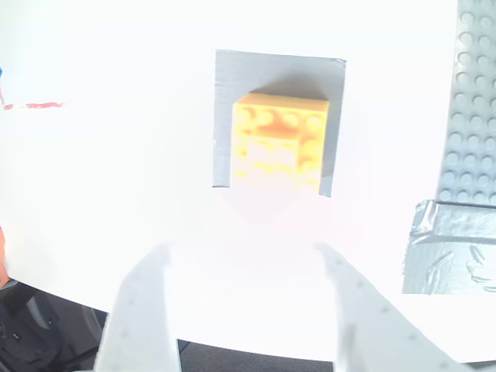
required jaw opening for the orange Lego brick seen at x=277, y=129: 3.2 cm
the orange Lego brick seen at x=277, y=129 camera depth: 14.4 cm
